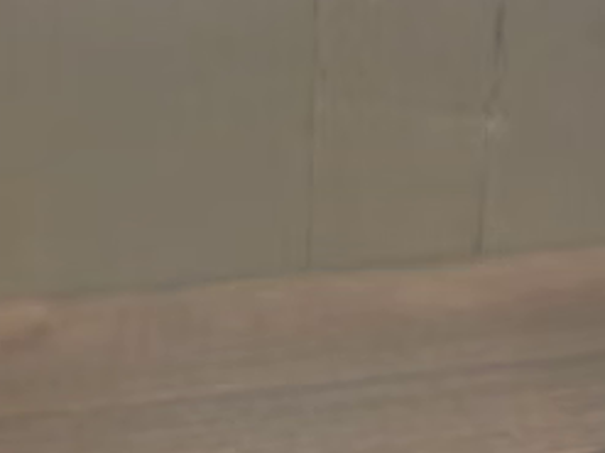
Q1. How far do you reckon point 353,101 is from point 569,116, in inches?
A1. Straight line: 7.1 inches.

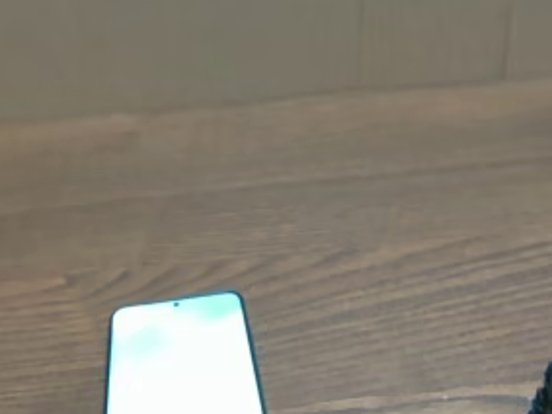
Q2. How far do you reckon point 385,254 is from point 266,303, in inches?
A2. Straight line: 3.4 inches.

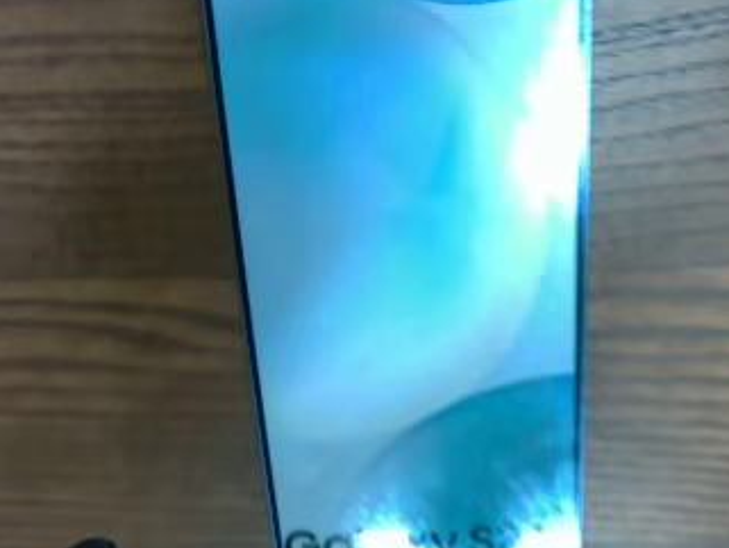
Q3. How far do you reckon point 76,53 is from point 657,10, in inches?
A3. Straight line: 4.9 inches.

